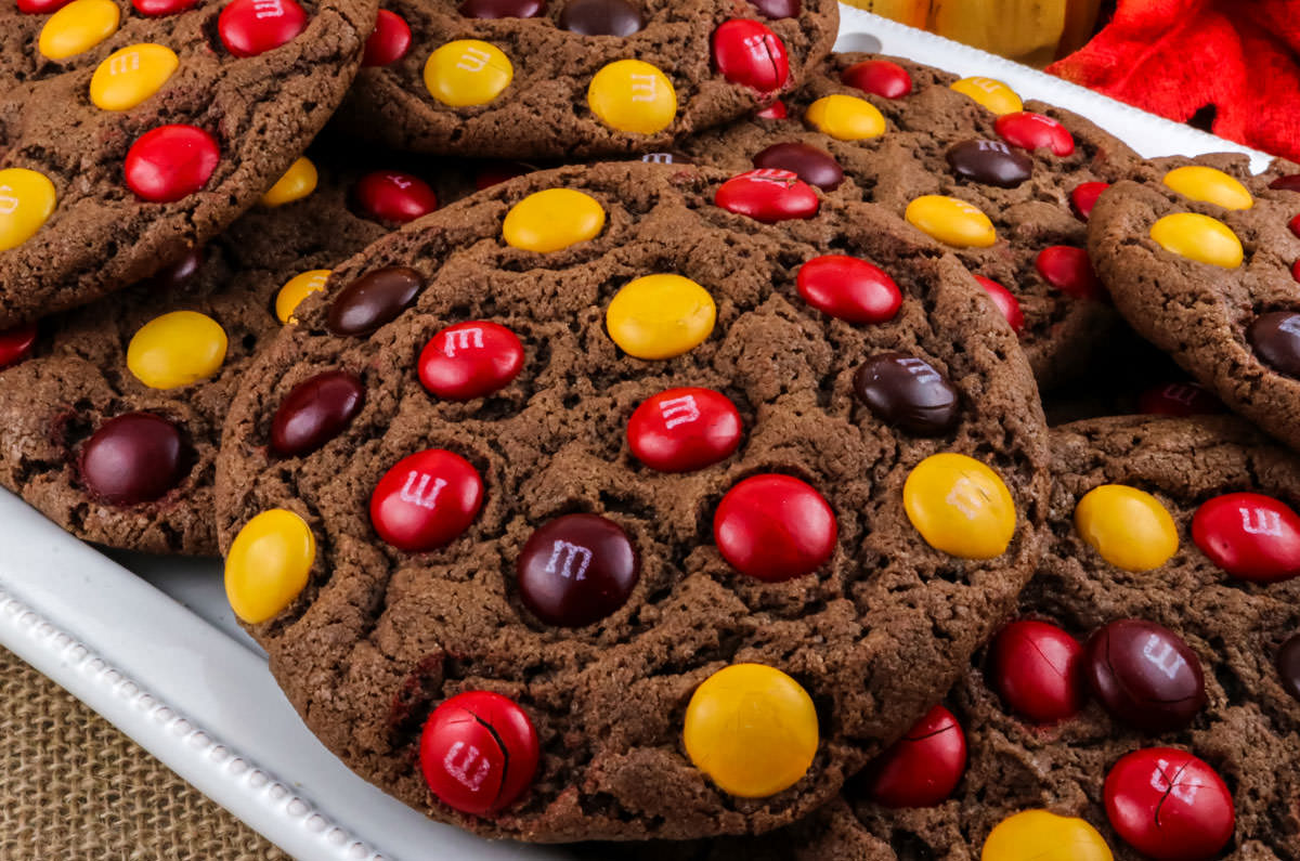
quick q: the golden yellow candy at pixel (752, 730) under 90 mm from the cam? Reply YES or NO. NO
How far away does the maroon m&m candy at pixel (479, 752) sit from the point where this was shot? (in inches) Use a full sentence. From the viewpoint of this photo, the maroon m&m candy at pixel (479, 752) is 7.3 in away.
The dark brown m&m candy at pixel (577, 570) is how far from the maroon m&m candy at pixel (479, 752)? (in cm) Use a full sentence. In the real scene, the maroon m&m candy at pixel (479, 752) and the dark brown m&m candy at pixel (577, 570) are separated by 2.2 cm, point to point.
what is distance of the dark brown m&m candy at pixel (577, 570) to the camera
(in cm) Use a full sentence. The dark brown m&m candy at pixel (577, 570) is at a depth of 19.4 cm.
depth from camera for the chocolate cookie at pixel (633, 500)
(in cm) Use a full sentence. The chocolate cookie at pixel (633, 500) has a depth from the camera of 20.3 cm.
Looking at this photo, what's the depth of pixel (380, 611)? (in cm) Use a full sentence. In this image, the depth of pixel (380, 611) is roughly 20.0 cm.
